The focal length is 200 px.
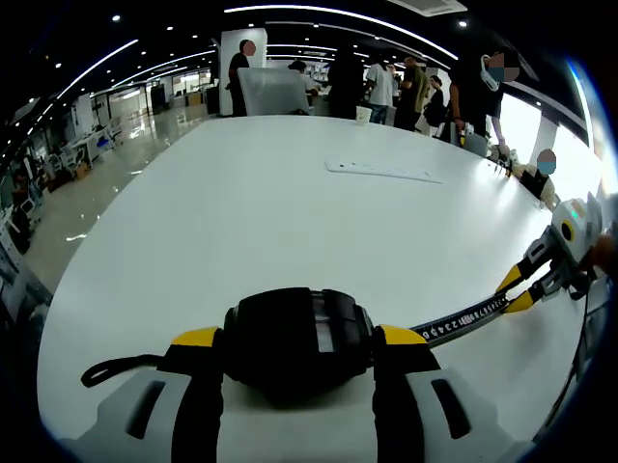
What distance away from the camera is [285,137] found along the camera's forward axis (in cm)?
56.2

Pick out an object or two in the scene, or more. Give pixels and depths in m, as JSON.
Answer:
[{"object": "blade", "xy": [463, 320], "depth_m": 0.151}, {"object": "black tape measure case", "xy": [298, 339], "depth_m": 0.074}]

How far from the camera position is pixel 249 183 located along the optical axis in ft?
1.111

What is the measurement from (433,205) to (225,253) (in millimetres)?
366

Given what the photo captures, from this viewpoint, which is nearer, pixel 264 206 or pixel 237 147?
pixel 264 206

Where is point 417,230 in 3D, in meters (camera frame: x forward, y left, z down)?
(0.275, -0.170, -0.008)

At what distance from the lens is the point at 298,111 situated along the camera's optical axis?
1.020m

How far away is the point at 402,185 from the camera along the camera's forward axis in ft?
1.249

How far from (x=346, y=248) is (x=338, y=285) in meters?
0.054

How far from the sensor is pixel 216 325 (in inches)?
6.23

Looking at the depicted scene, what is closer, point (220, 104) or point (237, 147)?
point (237, 147)

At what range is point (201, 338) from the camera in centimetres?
8.6

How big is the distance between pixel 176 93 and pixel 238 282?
20.992 feet

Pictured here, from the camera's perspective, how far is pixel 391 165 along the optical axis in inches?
18.15

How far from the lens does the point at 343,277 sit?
208mm

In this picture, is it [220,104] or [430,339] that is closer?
[430,339]

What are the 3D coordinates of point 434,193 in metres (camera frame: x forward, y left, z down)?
(0.378, -0.284, -0.093)

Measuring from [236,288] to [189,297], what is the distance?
0.168 feet
